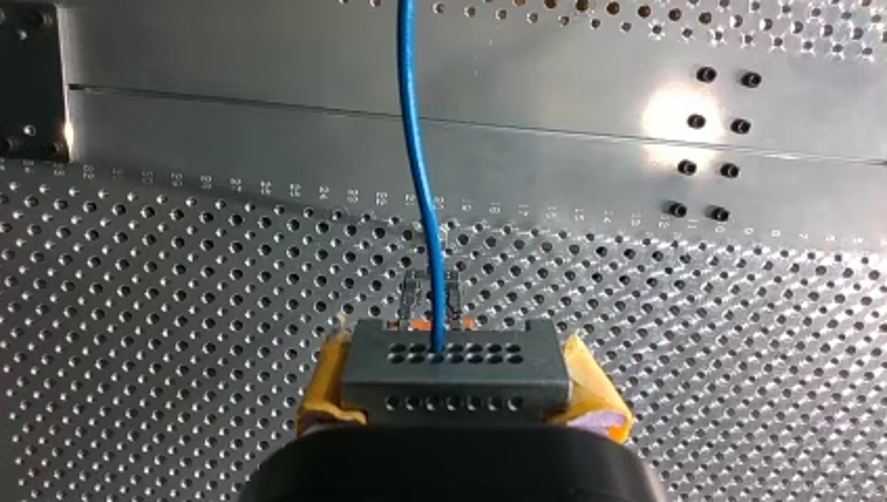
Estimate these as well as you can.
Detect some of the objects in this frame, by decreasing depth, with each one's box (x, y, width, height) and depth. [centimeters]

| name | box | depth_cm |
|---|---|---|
| black bolt | [730, 119, 21, 15] | 42.1 |
| black bolt | [0, 136, 21, 17] | 41.6 |
| black metal plate | [0, 4, 69, 157] | 41.3 |
| black bolt | [697, 67, 21, 17] | 41.0 |
| black bolt | [23, 10, 31, 19] | 39.5 |

